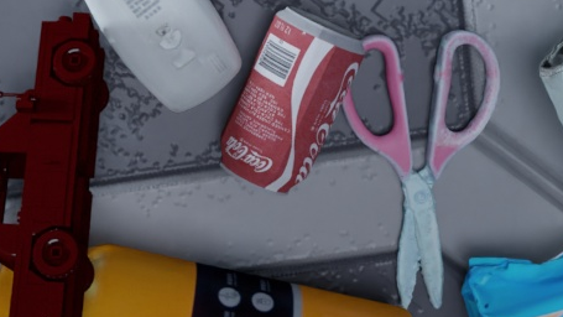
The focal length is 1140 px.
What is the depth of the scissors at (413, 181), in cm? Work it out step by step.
Edge pixels: (476, 34), (403, 307)
True span across the line of sight ≈ 16.4 cm
Span in pixels = √((476 − 403)² + (307 − 34)²) = 283 px
Distance from the camera = focal length × true span / span in pixels = 1140 × 16.4 / 283 = 66.1 cm
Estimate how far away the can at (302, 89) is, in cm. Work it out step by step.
Edge pixels: (324, 23), (251, 183)
True span across the line of sight ≈ 9.8 cm
Span in pixels = √((324 − 251)² + (183 − 23)²) = 176 px
Distance from the camera = focal length × true span / span in pixels = 1140 × 9.8 / 176 = 63.5 cm
